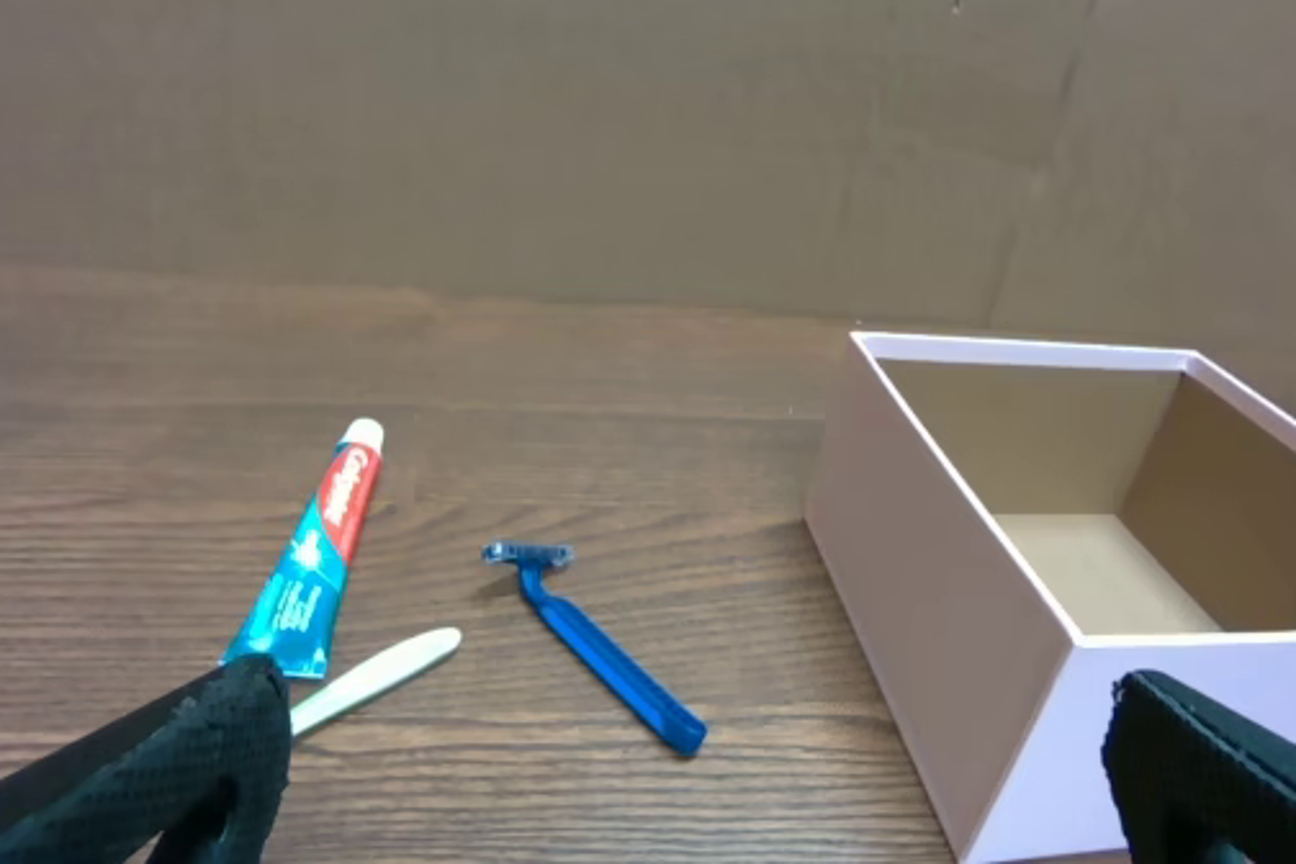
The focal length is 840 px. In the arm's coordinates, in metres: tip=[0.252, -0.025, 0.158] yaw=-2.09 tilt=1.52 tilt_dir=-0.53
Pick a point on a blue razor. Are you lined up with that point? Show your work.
Blue razor: pixel (654, 705)
Spot straight below the gripper: below the image
Offset right in the image ≈ 0.007 m
Offset up in the image ≈ 0.140 m
Image right, in the arm's axes = (cos(yaw), sin(yaw)) = (cos(-2.09), sin(-2.09)) = (-0.496, -0.868)
Image up, in the arm's axes = (-sin(yaw), cos(yaw)) = (0.868, -0.496)
Move = offset right · image right + offset up · image up = 0.007 · (-0.496, -0.868) + 0.140 · (0.868, -0.496) = (0.118, -0.076) m
New position = tip + move = (0.252, -0.025) + (0.118, -0.076) = (0.370, -0.101) m
Distance to move = √(0.118² + (-0.076)²) = 0.140 m
Lined up (within 0.02 m)? 0.140 ≥ 0.02, so no
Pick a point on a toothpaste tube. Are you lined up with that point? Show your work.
Toothpaste tube: pixel (286, 628)
Spot straight below the gripper: below the image
Offset right in the image ≈ -0.126 m
Offset up in the image ≈ 0.152 m
Image right, in the arm's axes = (cos(yaw), sin(yaw)) = (cos(-2.09), sin(-2.09)) = (-0.496, -0.868)
Image up, in the arm's axes = (-sin(yaw), cos(yaw)) = (0.868, -0.496)
Move = offset right · image right + offset up · image up = -0.126 · (-0.496, -0.868) + 0.152 · (0.868, -0.496) = (0.194, 0.034) m
New position = tip + move = (0.252, -0.025) + (0.194, 0.034) = (0.446, 0.009) m
Distance to move = √(0.194² + 0.034²) = 0.197 m
Lined up (within 0.02 m)? 0.197 ≥ 0.02, so no
